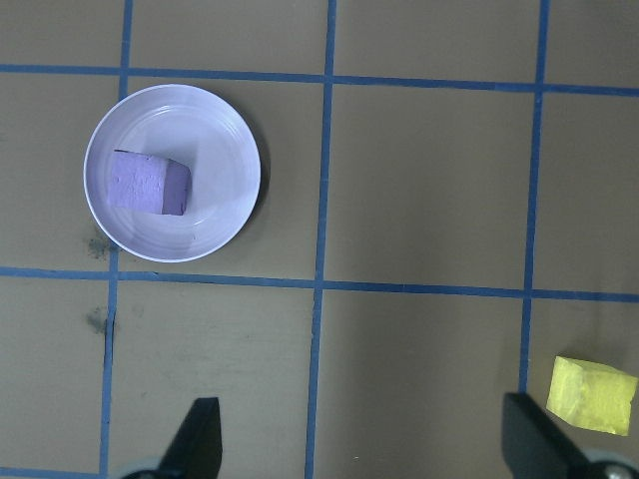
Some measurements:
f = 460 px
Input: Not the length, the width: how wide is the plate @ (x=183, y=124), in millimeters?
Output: About 197 mm, judging by the image.
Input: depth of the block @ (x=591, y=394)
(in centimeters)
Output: Estimated at 46.4 cm.
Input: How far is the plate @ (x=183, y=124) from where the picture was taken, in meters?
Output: Maybe 0.536 m.
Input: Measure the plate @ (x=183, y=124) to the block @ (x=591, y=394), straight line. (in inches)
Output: Roughly 20.8 in in a straight line.
